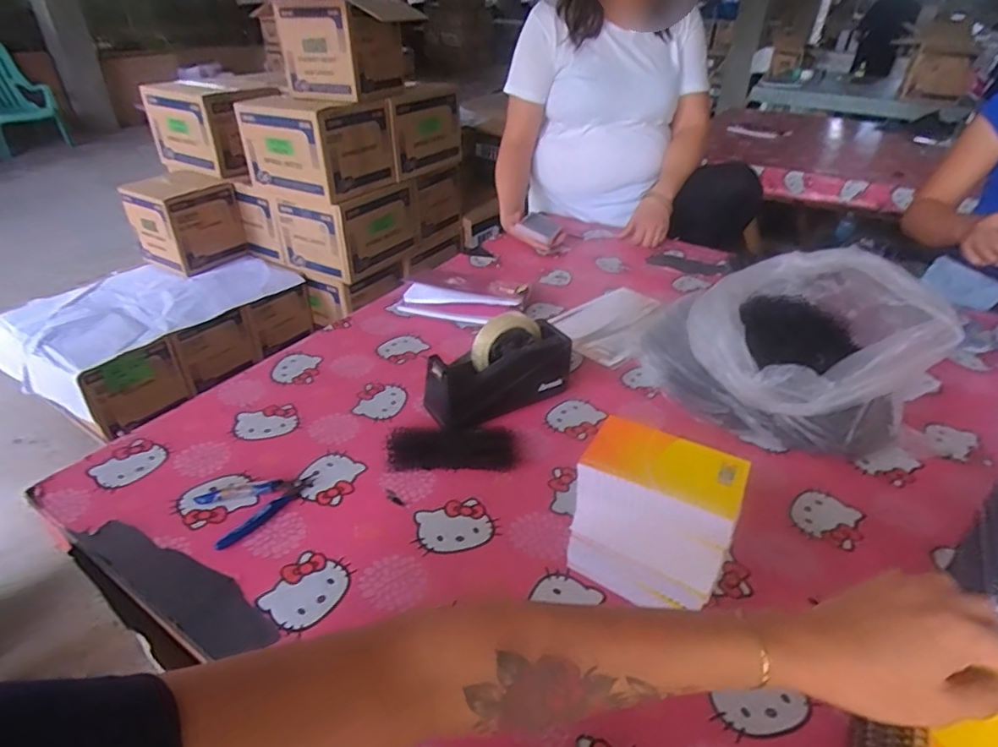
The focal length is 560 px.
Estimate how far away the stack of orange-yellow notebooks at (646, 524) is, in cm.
52.4
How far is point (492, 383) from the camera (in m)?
0.734
